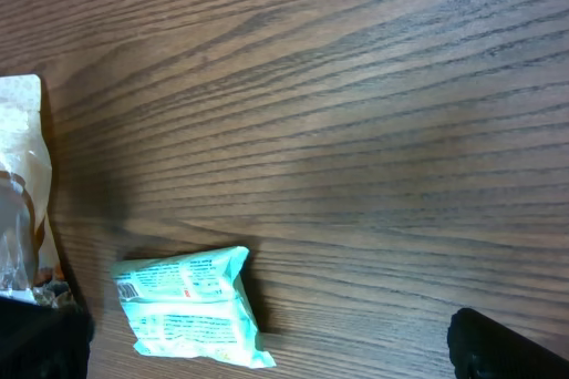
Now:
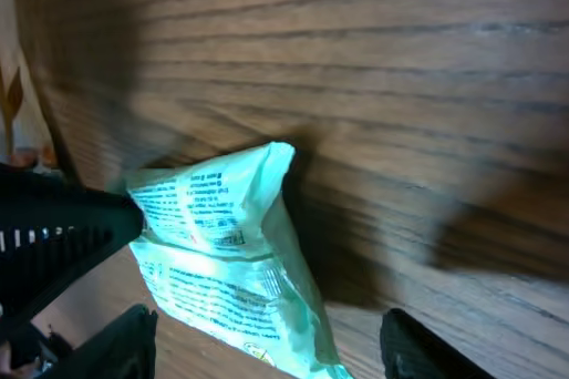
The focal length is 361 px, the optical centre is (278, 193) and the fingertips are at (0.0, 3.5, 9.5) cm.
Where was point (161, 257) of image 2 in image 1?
[156, 310]
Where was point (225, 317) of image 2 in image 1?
[203, 337]
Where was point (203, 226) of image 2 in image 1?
[198, 286]
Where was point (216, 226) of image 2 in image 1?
[206, 286]
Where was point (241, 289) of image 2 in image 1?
[216, 318]
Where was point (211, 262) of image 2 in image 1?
[198, 306]
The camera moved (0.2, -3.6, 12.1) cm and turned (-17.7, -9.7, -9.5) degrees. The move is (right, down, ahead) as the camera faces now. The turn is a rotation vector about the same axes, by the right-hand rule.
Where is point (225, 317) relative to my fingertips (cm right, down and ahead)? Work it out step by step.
Match in image 1: (203, 337)
Lens distortion: small
Without the rotation = (203, 337) rotated by (17.7, 9.7, 9.5) degrees = (256, 209)
Shift in y = 209 - 317 = -108 px
Pixels from centre = 209 - 193 = 16 px
Depth = (focal length * move down - pixels from centre * move ahead) / shift = (361 * (-3.6) - 16 * 12.1) / (-108) = (-1299.6 - 193.6) / (-108) = -1493.2 / (-108) = 13.8 cm
Right of the camera = (x - centre x) * depth / focal length = (225 - 278) * 13.8 / 361 = -2.0 cm
Down from the camera = (y - centre y) * depth / focal length = (317 - 193) * 13.8 / 361 = 4.7 cm
From the fingertips = (right, down, depth) - fingertips = (-2.0, 4.7, 13.8) - (0.0, 3.5, 9.5) = (-2.0, 1.2, 4.3) cm
Between the fingers? no
